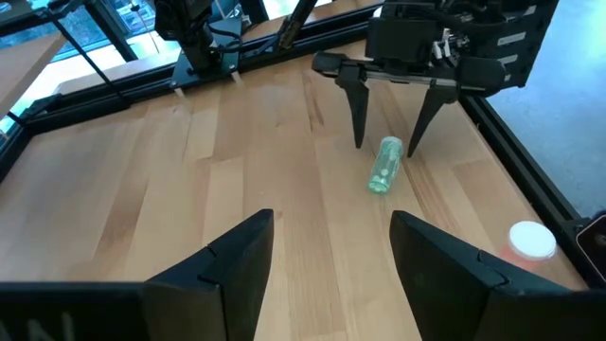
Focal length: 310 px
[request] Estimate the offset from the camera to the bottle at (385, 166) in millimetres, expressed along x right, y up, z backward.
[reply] 85, 7, -326
